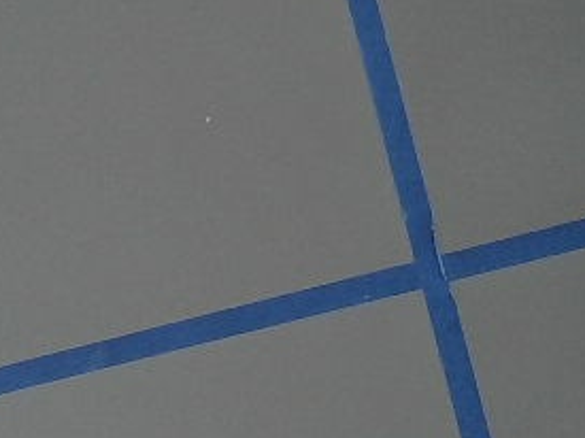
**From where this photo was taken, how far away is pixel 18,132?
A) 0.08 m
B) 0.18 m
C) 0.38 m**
C) 0.38 m

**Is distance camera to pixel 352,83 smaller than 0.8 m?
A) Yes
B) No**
A) Yes

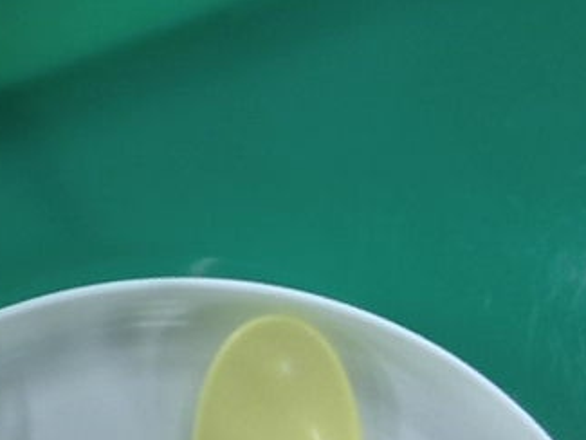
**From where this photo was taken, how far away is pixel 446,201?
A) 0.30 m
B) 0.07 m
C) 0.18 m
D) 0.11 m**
C) 0.18 m

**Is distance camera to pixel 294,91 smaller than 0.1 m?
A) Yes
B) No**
B) No

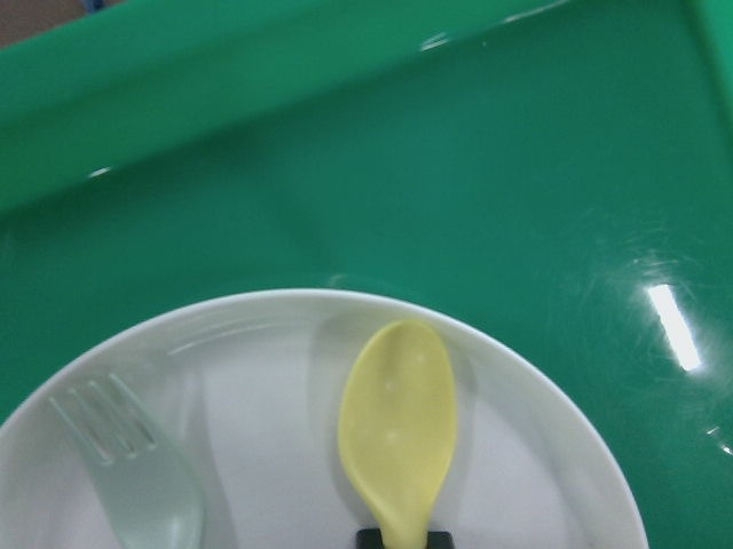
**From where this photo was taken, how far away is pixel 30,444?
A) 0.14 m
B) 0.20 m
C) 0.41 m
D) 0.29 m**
A) 0.14 m

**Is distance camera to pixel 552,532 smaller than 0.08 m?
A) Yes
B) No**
B) No

